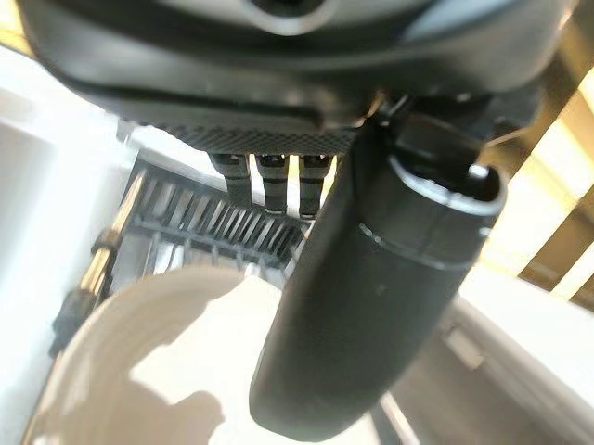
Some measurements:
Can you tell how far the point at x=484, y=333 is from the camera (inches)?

The point at x=484, y=333 appears at a camera distance of 12.9 in.

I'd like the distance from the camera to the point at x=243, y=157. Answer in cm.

The camera is separated from the point at x=243, y=157 by 11.1 cm.

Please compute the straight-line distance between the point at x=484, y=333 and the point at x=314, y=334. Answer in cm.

The real-world distance between the point at x=484, y=333 and the point at x=314, y=334 is approximately 34.5 cm.

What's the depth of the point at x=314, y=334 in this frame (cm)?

The point at x=314, y=334 lies at roughly 6.4 cm from the camera.

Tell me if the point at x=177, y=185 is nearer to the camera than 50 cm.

yep

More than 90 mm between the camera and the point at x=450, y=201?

nope

